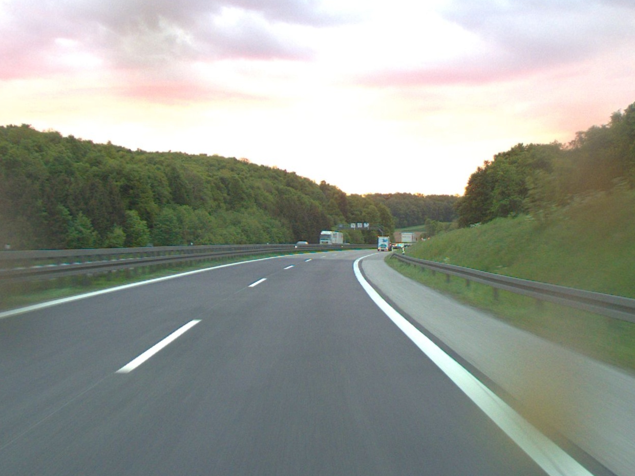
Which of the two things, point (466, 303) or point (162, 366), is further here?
point (466, 303)

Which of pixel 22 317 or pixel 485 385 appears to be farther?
pixel 22 317

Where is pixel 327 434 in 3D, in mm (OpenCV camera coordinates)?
(79, 1488, 6559)

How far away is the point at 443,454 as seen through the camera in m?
6.08

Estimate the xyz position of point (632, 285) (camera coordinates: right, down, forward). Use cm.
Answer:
(711, 101, 1860)

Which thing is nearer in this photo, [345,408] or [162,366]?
[345,408]

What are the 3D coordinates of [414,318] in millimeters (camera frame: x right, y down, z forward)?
(1980, 1565, 16913)

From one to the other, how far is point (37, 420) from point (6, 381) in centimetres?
224

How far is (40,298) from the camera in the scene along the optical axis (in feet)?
65.1

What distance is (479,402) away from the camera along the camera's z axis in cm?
803

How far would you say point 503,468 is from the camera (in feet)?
19.2

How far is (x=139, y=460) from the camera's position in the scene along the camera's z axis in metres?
5.78

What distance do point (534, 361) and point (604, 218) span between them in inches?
788

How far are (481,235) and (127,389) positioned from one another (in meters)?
42.9

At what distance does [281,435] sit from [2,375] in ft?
13.8

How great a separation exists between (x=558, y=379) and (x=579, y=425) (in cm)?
233

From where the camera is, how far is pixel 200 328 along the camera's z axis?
14.4 metres

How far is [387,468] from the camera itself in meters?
5.61

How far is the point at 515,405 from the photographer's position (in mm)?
7890

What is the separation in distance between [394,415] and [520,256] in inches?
1050

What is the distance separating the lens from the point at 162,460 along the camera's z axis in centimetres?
581

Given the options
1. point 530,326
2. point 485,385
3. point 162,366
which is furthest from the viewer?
point 530,326

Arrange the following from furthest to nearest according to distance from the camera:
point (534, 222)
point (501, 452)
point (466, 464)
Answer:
point (534, 222) > point (501, 452) > point (466, 464)
